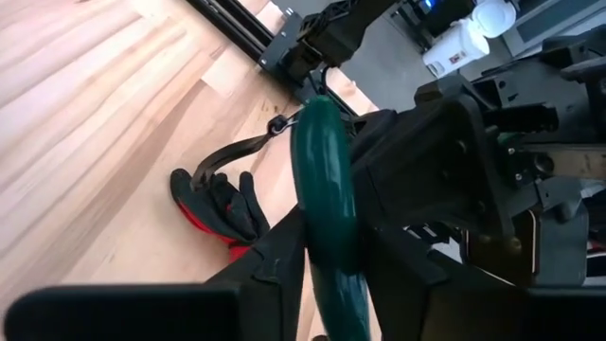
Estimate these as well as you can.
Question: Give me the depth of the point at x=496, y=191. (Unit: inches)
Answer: 4.6 in

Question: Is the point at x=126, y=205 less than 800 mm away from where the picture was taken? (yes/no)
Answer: yes

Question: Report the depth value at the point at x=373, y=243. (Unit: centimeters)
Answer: 8.8 cm

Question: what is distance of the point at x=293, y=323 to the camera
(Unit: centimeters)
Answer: 8.1 cm

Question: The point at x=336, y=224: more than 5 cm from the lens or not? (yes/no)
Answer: yes

